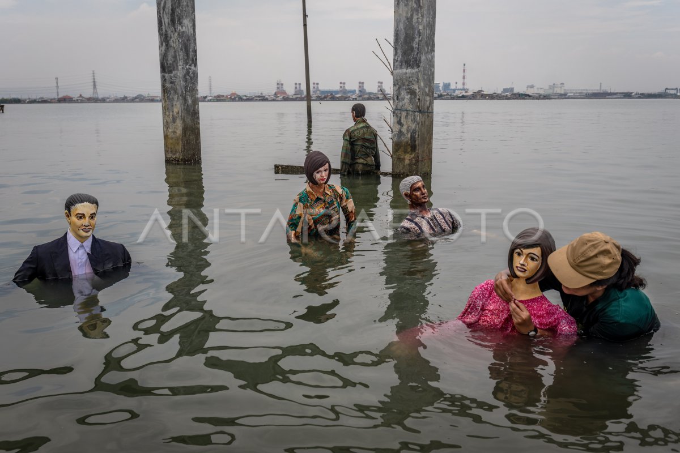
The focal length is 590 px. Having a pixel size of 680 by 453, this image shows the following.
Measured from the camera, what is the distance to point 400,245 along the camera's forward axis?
7.37 metres

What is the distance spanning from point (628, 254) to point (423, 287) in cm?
217

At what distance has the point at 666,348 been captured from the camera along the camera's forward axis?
4375 mm

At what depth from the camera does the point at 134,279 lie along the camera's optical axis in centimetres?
600

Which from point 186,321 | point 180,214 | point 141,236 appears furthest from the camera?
point 180,214

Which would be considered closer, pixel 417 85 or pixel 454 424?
pixel 454 424

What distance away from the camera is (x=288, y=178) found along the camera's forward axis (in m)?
13.4

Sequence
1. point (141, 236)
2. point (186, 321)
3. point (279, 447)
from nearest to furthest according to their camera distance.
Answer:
point (279, 447)
point (186, 321)
point (141, 236)

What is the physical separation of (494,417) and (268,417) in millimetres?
1317

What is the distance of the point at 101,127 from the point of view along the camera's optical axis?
3697 cm

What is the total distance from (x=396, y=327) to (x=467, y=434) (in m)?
1.64

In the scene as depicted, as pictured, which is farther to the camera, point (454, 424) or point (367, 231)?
point (367, 231)

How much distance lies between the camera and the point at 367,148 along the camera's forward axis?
12711 mm

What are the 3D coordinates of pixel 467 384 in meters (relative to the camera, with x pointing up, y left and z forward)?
(-1.03, -0.83, 3.85)

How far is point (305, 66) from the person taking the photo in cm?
2850

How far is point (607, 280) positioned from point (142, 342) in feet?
11.1

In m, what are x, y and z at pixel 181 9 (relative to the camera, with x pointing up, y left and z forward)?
(4.63, 3.37, 12.57)

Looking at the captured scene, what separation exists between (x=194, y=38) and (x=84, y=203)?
28.7 feet

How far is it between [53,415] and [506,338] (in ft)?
10.2

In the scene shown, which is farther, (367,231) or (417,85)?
(417,85)

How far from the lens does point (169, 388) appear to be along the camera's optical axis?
12.4ft

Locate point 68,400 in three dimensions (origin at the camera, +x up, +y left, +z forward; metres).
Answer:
(-1.07, 1.67, 3.63)

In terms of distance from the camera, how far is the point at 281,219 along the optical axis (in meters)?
9.18
